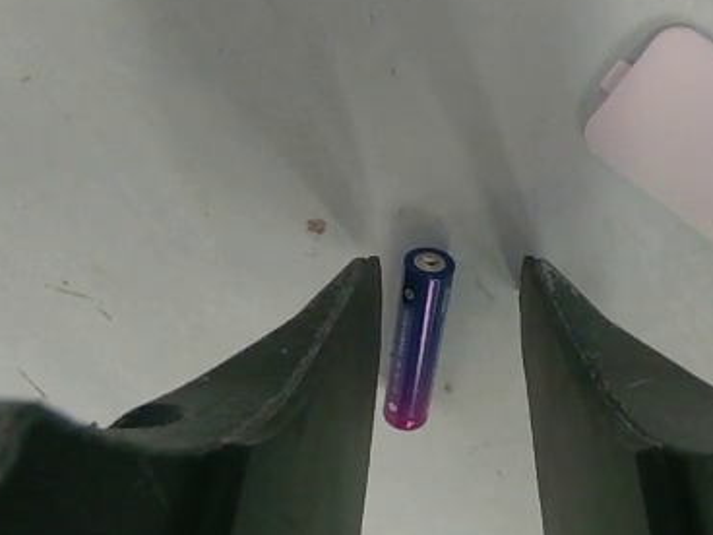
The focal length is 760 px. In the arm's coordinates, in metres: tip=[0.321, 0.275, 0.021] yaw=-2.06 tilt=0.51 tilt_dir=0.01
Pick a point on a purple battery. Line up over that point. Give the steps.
Purple battery: at (417, 340)
Spot straight below the gripper: (451, 275)
Gap right in the picture ≈ -0.007 m
Gap up in the picture ≈ -0.015 m
Picture right, in the arm's axes = (cos(yaw), sin(yaw)) = (cos(-2.06), sin(-2.06)) = (-0.470, -0.883)
Picture up, in the arm's axes = (-sin(yaw), cos(yaw)) = (0.883, -0.470)
Move = gap right × picture right + gap up × picture up = -0.007 × (-0.470, -0.883) + (-0.015) × (0.883, -0.470) = (-0.010, 0.013) m
New position = tip + move = (0.321, 0.275) + (-0.010, 0.013) = (0.311, 0.288) m
Length of the move = √((-0.010)² + 0.013²) = 0.016 m
Lined up before moving (within 0.02 m)? 0.016 < 0.02, so yes
